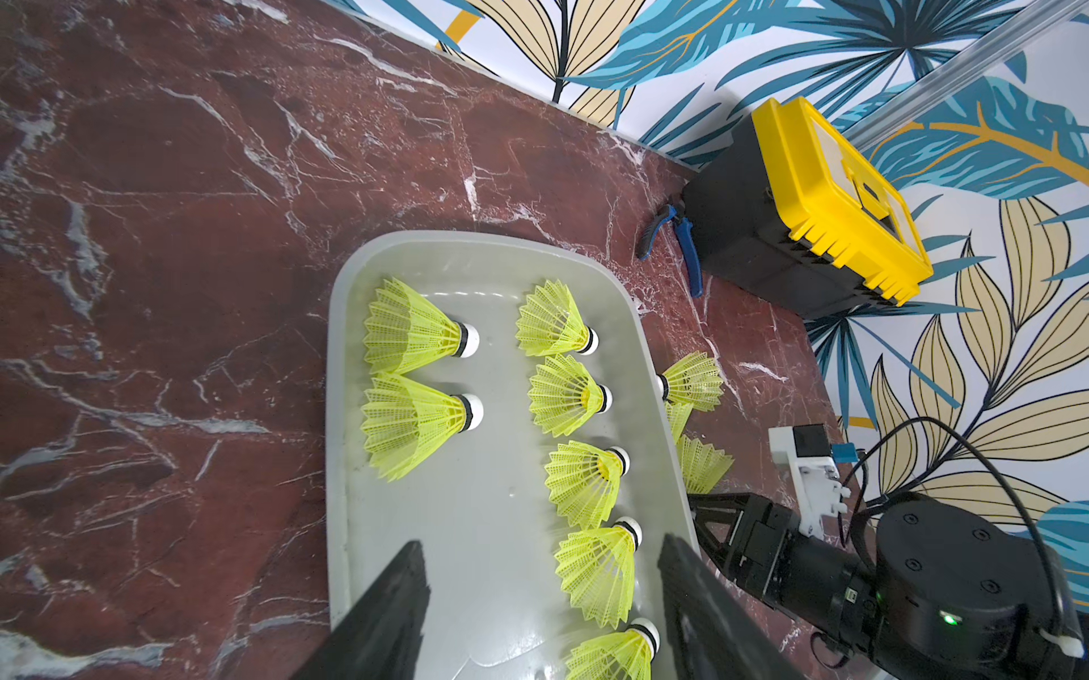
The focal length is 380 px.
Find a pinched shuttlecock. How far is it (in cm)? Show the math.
Location: (595, 556)
Endpoints: (587, 620), (601, 528)
Size in pixels = √((601 − 587)² + (620 − 528)²) = 93 px
True size ≈ 6.8 cm
Depth = focal length × true size ÷ size in pixels = 380 × 6.8 ÷ 93 = 27.8 cm
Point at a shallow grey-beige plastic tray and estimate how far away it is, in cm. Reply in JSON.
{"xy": [505, 627], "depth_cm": 27.0}
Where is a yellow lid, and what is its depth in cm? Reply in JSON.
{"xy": [845, 211], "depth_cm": 44.0}
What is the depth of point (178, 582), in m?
0.196
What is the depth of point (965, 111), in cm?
58.4
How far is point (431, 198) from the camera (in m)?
0.351
